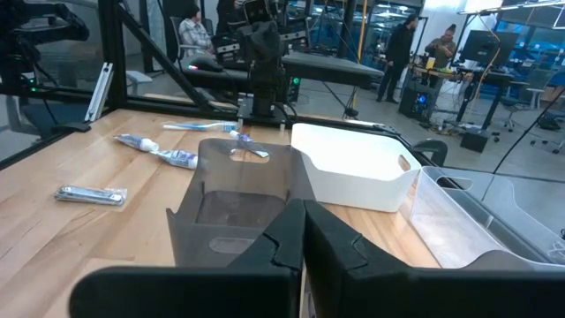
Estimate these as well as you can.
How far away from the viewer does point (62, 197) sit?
roughly 35.8 cm

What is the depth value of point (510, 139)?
roughly 441.6 cm

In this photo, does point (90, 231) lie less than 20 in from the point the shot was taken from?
yes

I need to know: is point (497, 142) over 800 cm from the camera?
no

